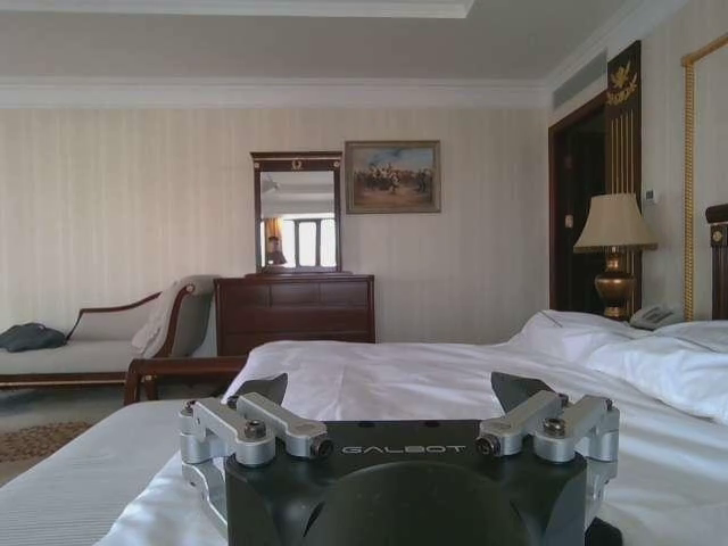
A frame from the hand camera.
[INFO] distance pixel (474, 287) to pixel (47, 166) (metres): 3.62
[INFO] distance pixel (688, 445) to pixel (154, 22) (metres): 3.30
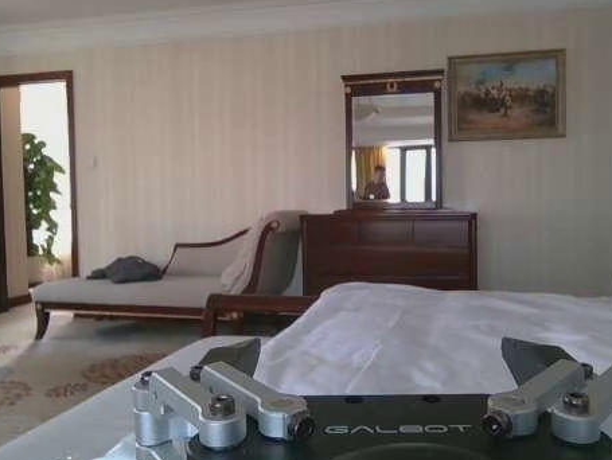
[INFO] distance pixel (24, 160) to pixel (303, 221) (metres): 3.08
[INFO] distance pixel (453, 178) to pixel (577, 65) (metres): 1.13
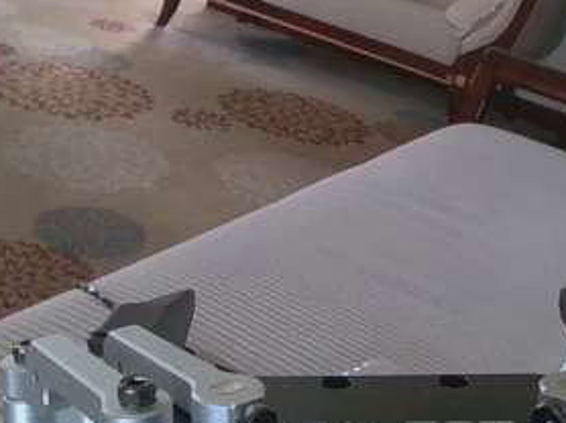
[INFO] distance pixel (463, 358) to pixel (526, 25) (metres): 2.35
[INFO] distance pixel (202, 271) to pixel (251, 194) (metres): 1.34
